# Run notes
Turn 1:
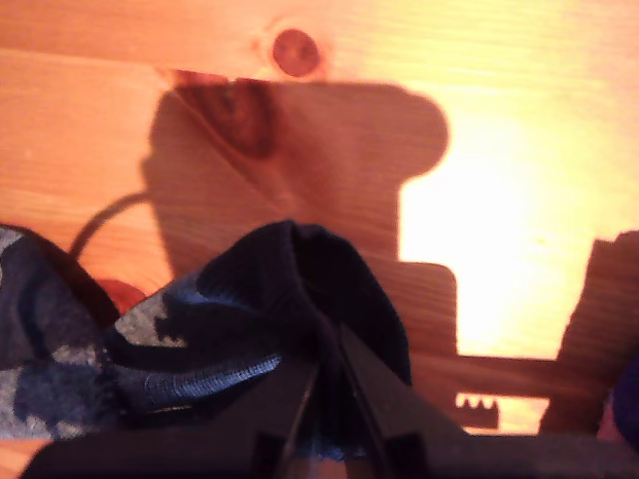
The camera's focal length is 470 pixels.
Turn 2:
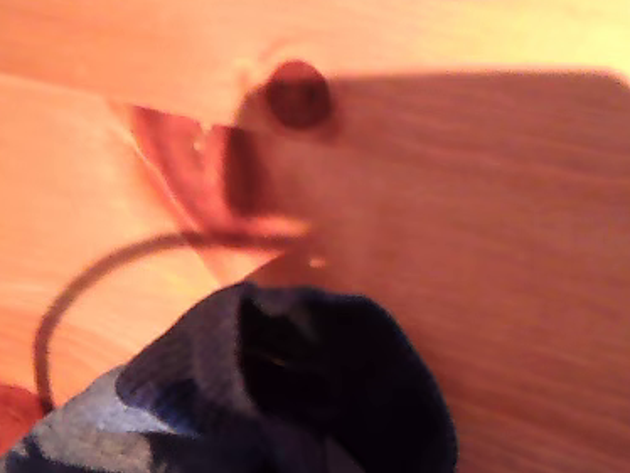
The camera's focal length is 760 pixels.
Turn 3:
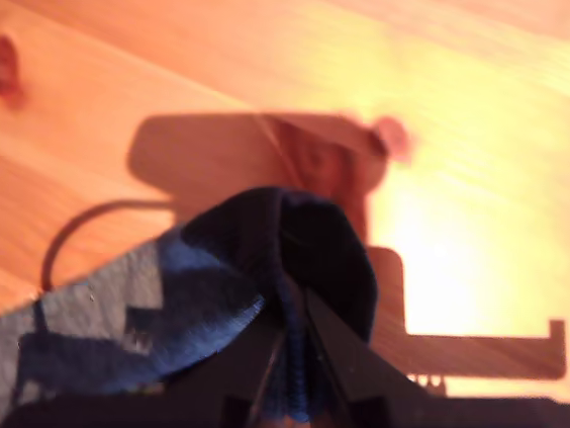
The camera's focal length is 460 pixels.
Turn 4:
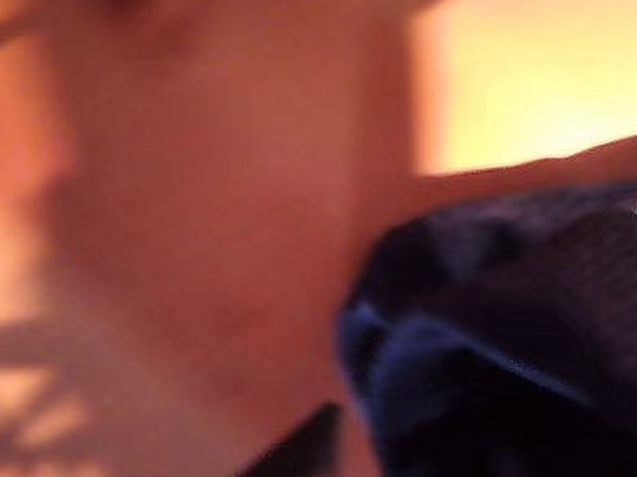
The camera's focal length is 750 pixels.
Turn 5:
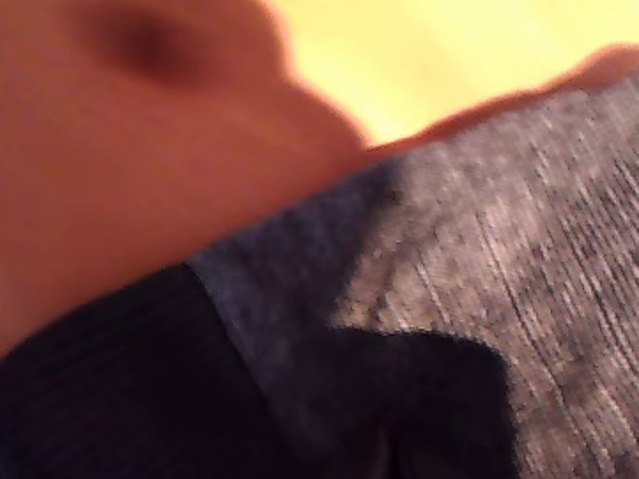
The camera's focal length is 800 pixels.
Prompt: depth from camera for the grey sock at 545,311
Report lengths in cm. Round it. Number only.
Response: 12

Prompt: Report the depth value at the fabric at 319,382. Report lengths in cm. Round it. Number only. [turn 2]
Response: 13

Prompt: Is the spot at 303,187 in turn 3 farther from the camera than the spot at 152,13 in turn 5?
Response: Yes

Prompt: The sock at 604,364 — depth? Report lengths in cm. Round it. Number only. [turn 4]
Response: 9

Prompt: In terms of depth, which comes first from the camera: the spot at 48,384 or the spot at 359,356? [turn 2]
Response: spot at 359,356

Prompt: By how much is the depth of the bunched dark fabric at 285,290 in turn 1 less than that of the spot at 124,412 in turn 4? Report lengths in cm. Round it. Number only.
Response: 4

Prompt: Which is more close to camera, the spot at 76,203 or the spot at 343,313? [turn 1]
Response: spot at 343,313

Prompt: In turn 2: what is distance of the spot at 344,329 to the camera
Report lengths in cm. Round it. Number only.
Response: 13

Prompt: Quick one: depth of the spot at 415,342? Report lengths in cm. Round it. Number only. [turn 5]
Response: 12

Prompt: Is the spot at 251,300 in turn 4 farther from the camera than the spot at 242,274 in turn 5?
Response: Yes

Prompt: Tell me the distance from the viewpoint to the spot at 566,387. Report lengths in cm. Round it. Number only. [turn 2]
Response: 15

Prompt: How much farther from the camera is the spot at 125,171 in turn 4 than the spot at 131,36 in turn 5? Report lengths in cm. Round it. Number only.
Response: 3

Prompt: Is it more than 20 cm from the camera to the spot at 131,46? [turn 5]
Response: No

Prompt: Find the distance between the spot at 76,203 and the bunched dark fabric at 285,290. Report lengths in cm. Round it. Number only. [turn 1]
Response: 9

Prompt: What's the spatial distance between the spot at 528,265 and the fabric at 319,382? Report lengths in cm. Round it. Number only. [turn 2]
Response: 5

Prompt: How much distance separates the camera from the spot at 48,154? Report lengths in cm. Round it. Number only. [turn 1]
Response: 16

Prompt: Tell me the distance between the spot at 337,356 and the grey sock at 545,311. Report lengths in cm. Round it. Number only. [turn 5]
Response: 3

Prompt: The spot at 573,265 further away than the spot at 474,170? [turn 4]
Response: No

